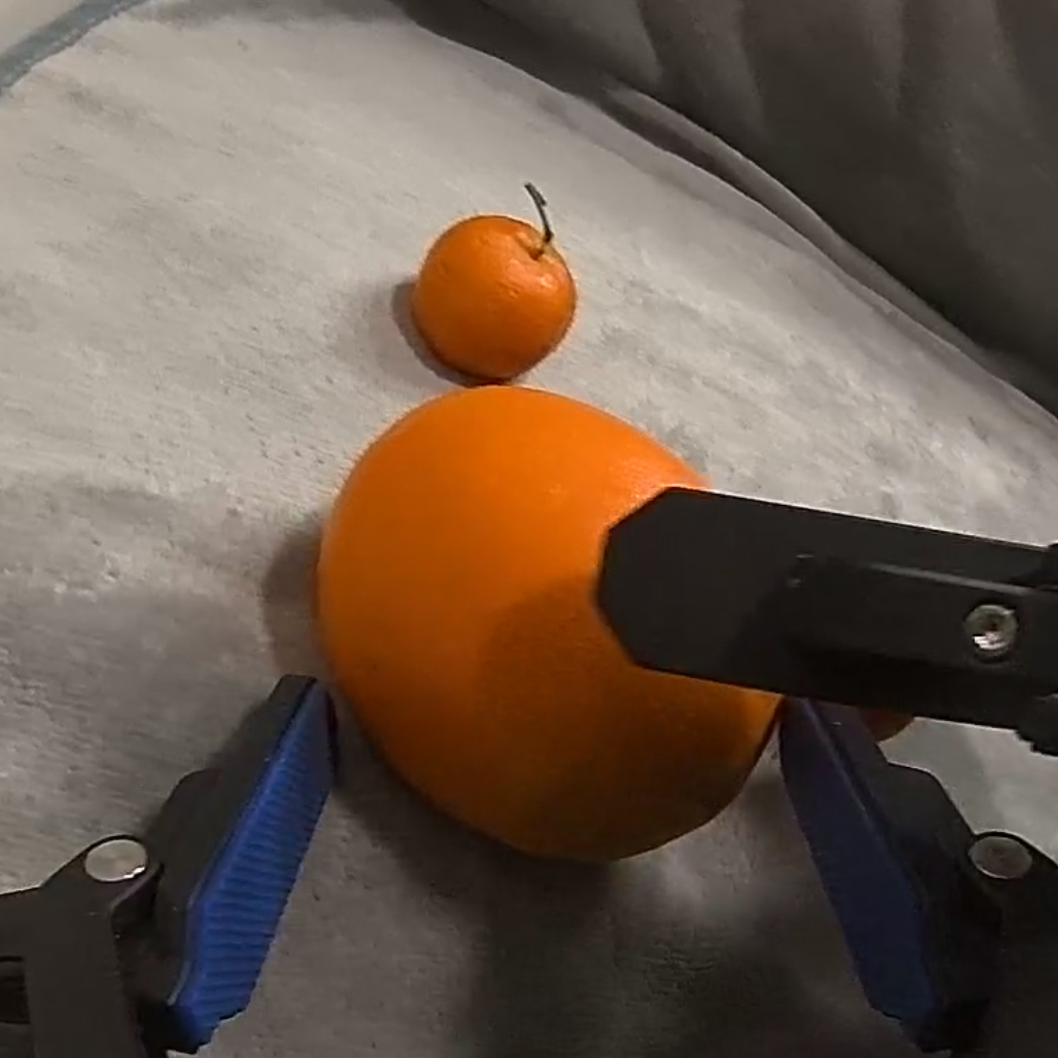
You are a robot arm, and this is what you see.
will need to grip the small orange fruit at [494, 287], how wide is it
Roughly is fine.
Looks like 4 cm.
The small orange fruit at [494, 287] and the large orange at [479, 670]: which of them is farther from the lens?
The small orange fruit sits farther back.
